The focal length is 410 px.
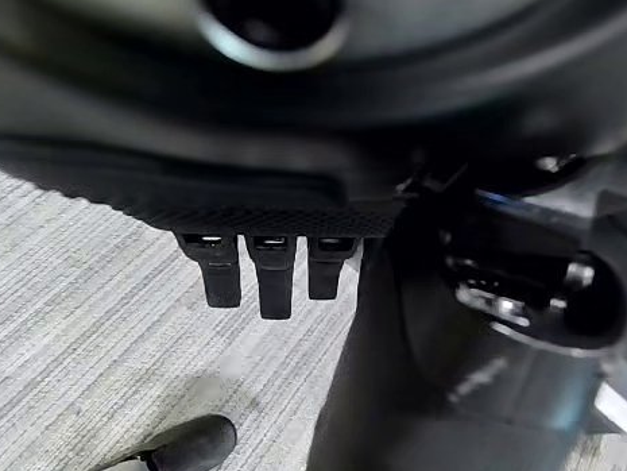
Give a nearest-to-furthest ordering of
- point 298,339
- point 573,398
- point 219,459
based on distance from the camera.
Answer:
point 573,398 < point 219,459 < point 298,339

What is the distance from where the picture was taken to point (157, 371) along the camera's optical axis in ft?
1.922

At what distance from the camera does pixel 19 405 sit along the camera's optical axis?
1.715ft

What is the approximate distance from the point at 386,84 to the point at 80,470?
0.645 meters

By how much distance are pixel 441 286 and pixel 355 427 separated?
0.036 metres

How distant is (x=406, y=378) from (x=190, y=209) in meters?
0.053

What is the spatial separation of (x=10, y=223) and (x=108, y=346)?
22.5 centimetres

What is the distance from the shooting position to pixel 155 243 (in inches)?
25.78

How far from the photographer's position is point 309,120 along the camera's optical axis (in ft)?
0.193

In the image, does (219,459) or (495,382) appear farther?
(219,459)

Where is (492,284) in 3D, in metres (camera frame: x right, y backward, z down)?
(0.031, -0.070, 0.009)

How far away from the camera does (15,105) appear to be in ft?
0.193

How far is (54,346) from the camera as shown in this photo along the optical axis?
56.1 cm

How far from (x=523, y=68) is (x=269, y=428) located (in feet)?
2.111

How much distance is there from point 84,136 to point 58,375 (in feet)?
2.007

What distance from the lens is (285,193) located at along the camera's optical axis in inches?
2.95

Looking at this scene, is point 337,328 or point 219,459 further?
point 337,328

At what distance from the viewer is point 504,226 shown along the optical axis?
0.236ft

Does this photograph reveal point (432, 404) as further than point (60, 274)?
No

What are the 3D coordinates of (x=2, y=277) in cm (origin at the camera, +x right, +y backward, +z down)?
(-42.9, -57.6, 5.9)

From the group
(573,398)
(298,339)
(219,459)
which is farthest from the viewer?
(298,339)

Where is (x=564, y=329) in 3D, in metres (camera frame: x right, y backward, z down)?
(0.041, -0.064, 0.015)

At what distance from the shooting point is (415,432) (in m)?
0.073
